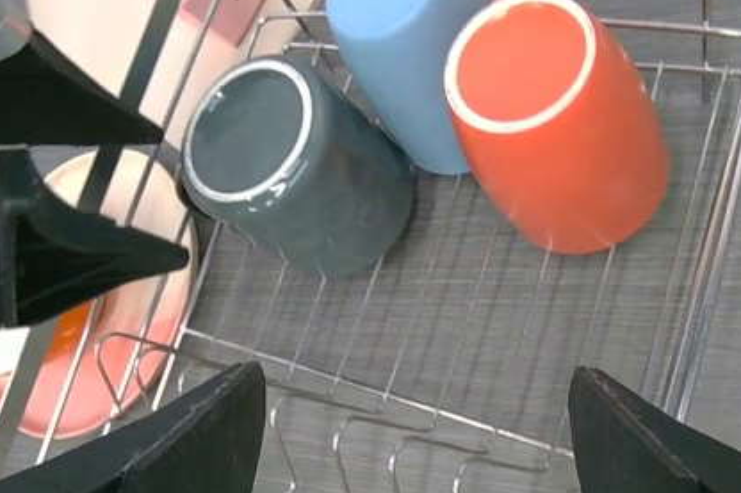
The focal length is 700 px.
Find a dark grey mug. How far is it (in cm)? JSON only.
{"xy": [287, 164], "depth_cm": 29.8}
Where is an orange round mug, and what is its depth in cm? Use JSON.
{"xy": [549, 98], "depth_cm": 23.9}
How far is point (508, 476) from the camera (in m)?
0.344
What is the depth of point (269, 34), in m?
0.484
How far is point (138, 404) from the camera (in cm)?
44.8
